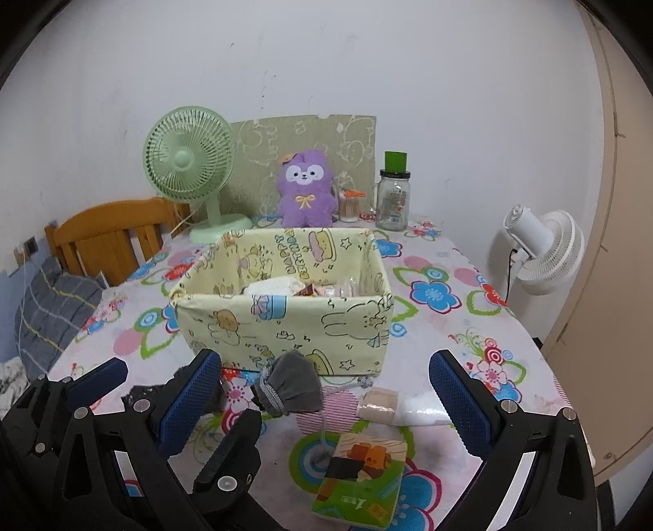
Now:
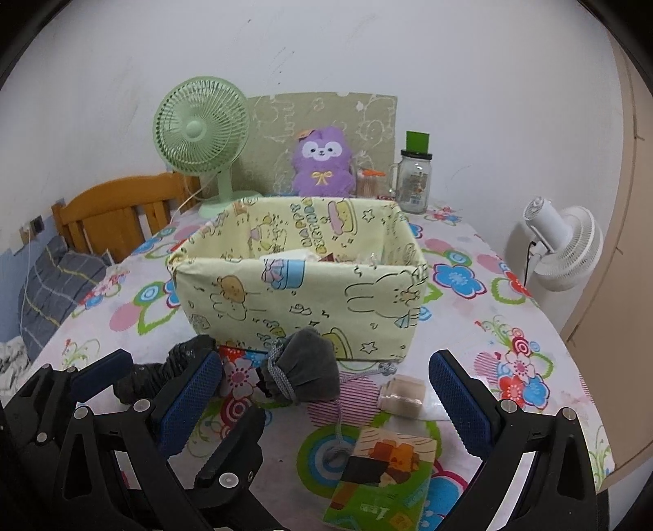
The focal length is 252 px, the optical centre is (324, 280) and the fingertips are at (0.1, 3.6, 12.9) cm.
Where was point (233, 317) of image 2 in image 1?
[228, 343]
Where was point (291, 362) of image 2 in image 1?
[279, 380]
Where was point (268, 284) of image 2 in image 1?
[257, 315]
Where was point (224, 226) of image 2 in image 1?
[216, 260]
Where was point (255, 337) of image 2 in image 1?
[248, 359]
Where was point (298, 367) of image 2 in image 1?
[285, 383]
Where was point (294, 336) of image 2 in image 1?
[281, 358]
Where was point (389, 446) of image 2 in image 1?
[364, 448]
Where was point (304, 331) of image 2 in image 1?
[290, 353]
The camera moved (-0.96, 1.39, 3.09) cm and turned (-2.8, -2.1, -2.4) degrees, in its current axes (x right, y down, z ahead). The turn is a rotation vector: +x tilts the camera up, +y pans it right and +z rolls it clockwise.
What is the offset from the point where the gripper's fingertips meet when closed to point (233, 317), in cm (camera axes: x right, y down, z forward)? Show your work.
In image 1: (228, 343)
Lens distortion: small
With the camera's turn undone = (228, 343) rotated by (2.8, 2.1, 2.4) degrees = (237, 326)
Parallax in y = 326 - 317 = 9 px, too small to triangulate
Depth by eye ≈ 19.2 cm
Right of the camera ≈ -7.3 cm
Down from the camera ≈ 3.0 cm
Offset = (right, down, depth) - fingertips = (-7.3, 3.0, 19.2) - (0.1, 3.6, 12.9) = (-7.4, -0.6, 6.3) cm
Between the fingers? no
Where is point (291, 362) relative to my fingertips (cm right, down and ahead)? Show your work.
In image 1: (279, 380)
Lens distortion: small
With the camera's turn undone = (279, 380) rotated by (2.8, 2.1, 2.4) degrees = (285, 364)
Parallax in x = 285 - 291 = -6 px, too small to triangulate
Depth by eye ≈ 16.5 cm
Right of the camera ≈ -2.3 cm
Down from the camera ≈ 5.6 cm
Offset = (right, down, depth) - fingertips = (-2.3, 5.6, 16.5) - (0.1, 3.6, 12.9) = (-2.4, 2.0, 3.6) cm
Between the fingers? no
